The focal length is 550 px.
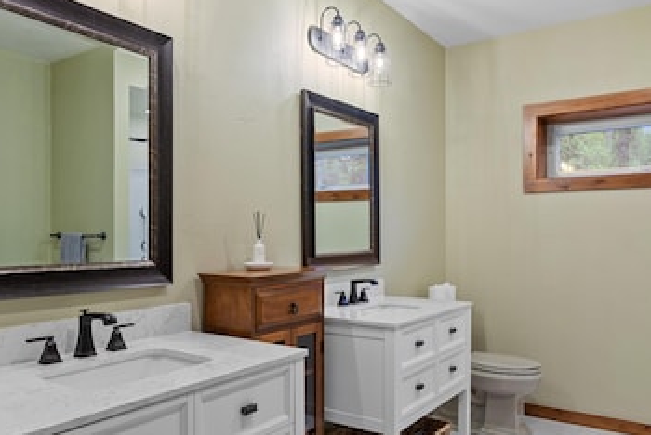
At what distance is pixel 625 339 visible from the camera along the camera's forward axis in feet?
10.8

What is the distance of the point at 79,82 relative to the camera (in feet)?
5.53

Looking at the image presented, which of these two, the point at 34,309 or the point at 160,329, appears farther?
the point at 160,329

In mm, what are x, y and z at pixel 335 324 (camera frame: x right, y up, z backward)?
(43, -462, -2332)

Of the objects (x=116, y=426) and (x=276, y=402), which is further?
(x=276, y=402)

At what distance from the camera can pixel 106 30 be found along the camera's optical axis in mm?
1749

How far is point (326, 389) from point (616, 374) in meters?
2.02

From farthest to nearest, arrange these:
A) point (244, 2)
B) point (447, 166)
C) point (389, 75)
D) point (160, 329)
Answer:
point (447, 166)
point (389, 75)
point (244, 2)
point (160, 329)

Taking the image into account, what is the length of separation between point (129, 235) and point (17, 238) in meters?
0.36

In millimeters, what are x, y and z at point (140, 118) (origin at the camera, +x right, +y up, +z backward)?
(-621, 331, -1841)

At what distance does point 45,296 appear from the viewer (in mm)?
1560

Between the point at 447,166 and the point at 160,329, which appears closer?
the point at 160,329

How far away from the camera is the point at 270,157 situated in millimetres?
2402

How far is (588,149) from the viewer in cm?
363

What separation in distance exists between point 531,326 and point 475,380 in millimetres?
684

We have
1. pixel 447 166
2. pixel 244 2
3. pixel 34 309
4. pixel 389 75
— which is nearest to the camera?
pixel 34 309

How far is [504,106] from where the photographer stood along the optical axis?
12.3ft

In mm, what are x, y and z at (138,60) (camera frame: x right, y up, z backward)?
(-627, 524, -1848)

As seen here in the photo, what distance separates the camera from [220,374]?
1348 millimetres

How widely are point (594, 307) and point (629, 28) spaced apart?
1707 mm

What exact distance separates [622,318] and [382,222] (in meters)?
1.59

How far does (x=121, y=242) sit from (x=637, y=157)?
3.16 m

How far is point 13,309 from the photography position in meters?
1.49
